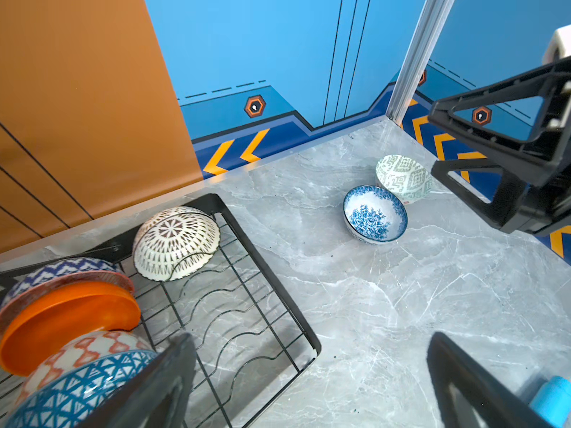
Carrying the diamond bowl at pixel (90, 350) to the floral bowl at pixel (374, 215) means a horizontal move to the right in the frame.
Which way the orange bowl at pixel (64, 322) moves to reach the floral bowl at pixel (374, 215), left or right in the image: right.
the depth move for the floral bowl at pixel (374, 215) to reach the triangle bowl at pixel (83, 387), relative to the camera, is closer
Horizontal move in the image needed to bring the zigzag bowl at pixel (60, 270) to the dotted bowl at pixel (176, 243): right.
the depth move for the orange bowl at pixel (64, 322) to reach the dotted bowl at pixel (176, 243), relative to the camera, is farther
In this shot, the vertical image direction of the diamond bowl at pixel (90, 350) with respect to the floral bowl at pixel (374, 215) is down.
